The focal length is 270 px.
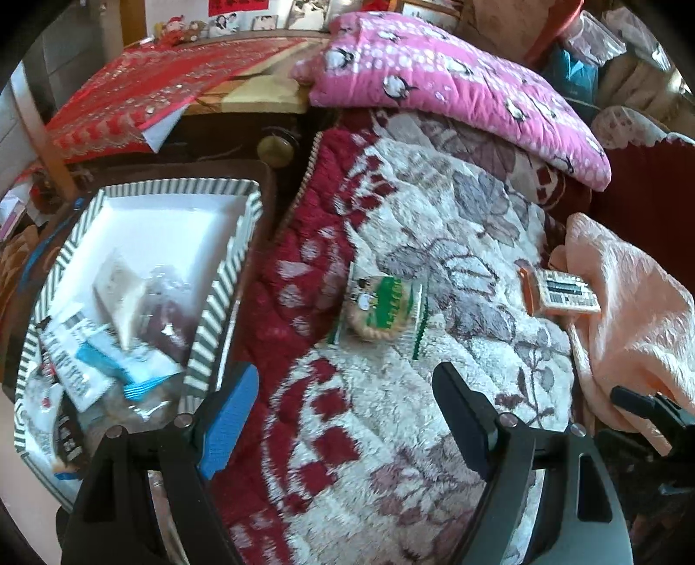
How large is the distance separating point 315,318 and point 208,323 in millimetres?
87

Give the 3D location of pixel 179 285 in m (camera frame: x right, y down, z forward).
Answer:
(-0.144, -0.006, 0.197)

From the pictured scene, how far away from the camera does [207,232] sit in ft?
0.74

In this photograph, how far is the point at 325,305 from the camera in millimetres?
217

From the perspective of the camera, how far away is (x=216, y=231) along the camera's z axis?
0.743 feet

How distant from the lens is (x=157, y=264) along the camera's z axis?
0.20m

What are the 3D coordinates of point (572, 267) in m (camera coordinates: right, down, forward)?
(0.312, -0.035, 0.269)

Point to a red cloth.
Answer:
(143, 96)

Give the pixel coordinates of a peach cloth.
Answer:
(630, 330)

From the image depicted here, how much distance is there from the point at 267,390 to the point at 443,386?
142mm

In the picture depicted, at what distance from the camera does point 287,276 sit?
0.23m

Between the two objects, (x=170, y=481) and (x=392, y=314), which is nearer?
(x=170, y=481)

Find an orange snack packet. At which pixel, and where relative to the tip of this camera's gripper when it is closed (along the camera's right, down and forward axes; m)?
[560, 294], offset (0.255, -0.033, 0.111)

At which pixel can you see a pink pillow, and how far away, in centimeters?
[456, 91], 27.4 centimeters

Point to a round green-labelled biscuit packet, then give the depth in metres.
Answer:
(380, 311), 0.191 metres

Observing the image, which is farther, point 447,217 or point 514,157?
point 514,157

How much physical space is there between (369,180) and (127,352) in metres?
0.31

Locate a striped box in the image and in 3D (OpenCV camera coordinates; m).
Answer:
[226,278], at (-0.088, -0.010, 0.181)

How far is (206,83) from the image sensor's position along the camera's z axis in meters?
0.39

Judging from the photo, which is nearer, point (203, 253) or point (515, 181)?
point (203, 253)

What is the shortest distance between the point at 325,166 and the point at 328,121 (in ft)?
0.54

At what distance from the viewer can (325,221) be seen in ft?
0.88

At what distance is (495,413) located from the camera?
0.07 m
